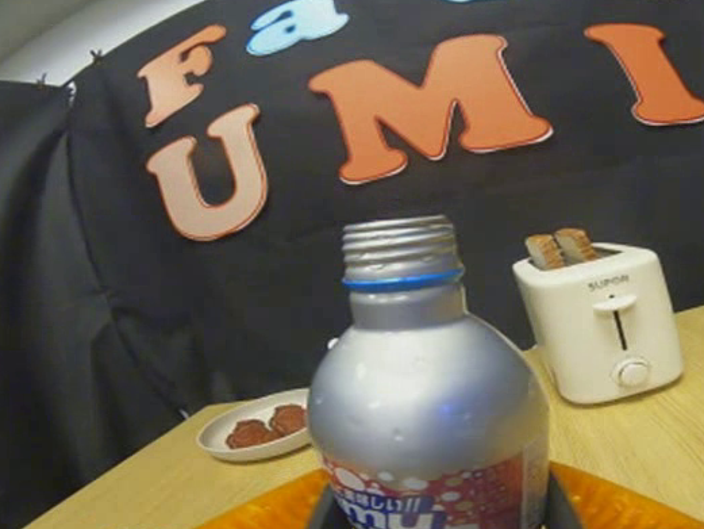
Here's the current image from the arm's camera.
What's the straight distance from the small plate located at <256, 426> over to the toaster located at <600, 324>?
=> About 50.1 centimetres, straight-line.
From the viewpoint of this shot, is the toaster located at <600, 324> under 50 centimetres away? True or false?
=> True.
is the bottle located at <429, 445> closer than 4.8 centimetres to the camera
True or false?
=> False.
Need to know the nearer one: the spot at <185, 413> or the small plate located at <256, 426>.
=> The closer one is the small plate located at <256, 426>.
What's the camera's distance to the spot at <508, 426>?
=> 9.0 centimetres or so.
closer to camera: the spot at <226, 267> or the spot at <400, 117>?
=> Should be the spot at <400, 117>.
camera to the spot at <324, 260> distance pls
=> Roughly 85.6 centimetres.
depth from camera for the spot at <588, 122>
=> Maybe 63.5 centimetres.
